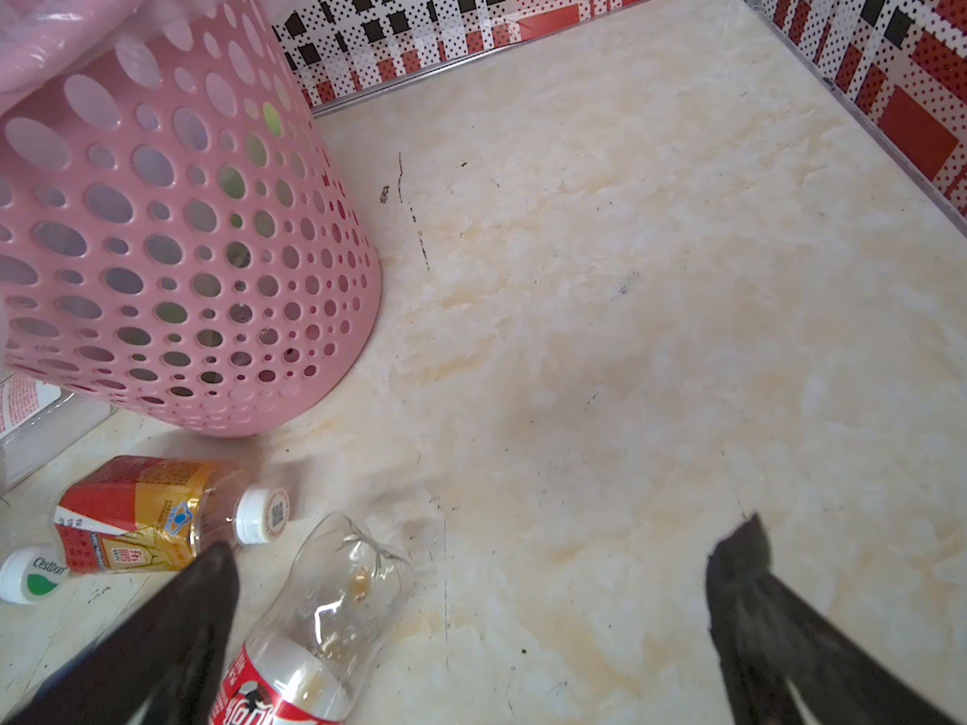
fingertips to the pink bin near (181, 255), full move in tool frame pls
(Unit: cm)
left 13.1 centimeters / up 0.8 centimeters / forward 14.1 centimeters
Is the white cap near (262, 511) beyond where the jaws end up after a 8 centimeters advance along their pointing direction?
yes
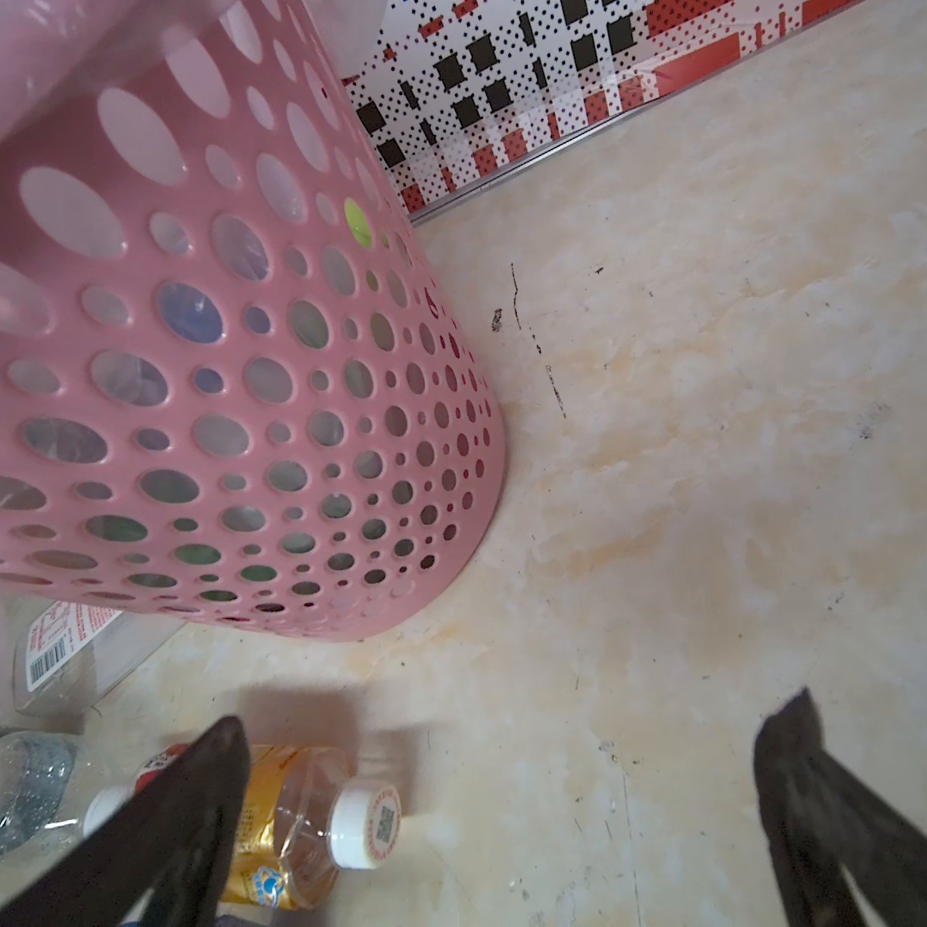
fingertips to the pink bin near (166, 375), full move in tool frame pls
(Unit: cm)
left 8.3 centimeters / up 4.7 centimeters / forward 6.1 centimeters
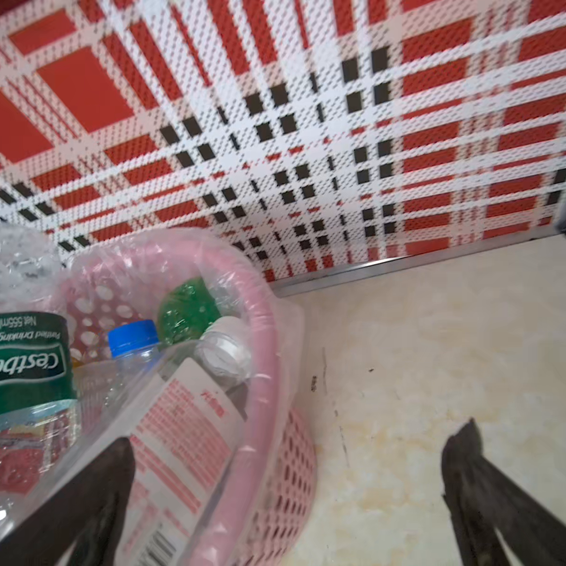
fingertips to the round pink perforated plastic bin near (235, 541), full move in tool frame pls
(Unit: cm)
left 2.2 centimeters / down 6.8 centimeters / forward 1.3 centimeters
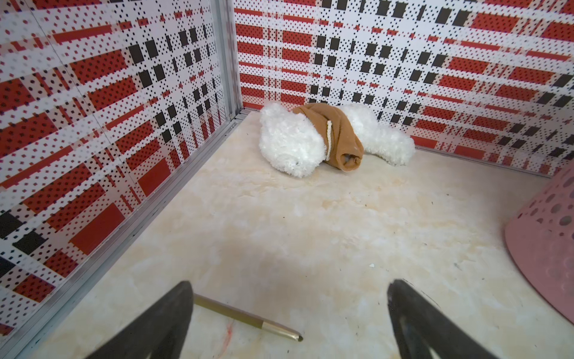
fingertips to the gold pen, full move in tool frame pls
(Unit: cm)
left 4.6 centimeters / down 14.2 centimeters / forward 7.0 centimeters
